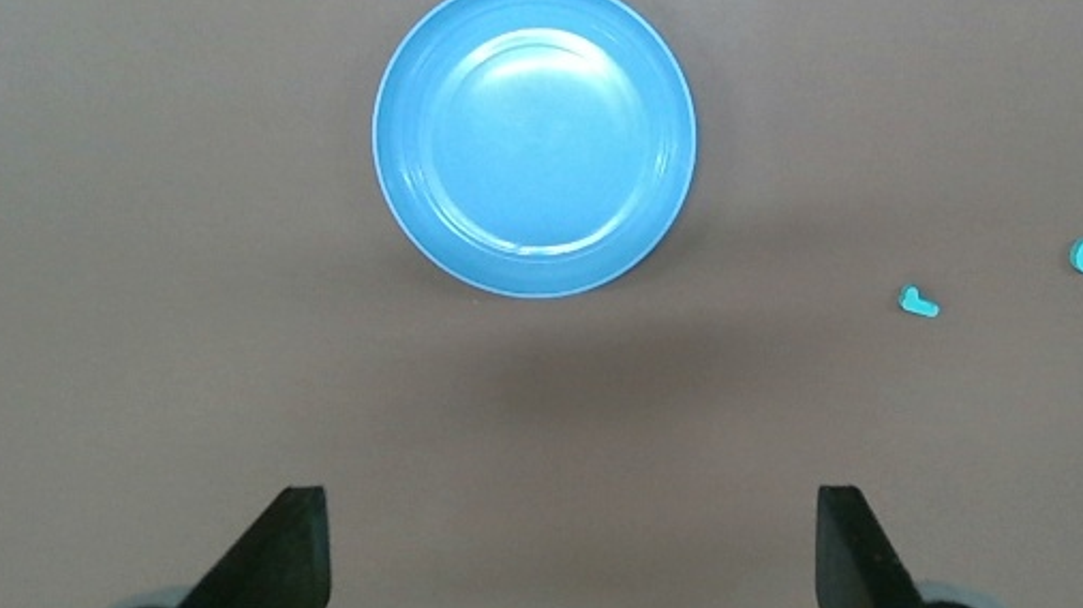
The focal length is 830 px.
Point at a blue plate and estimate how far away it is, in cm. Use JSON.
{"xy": [531, 108], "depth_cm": 52.3}
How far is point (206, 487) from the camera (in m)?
0.558
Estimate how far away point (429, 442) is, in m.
0.557
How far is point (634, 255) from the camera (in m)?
0.521
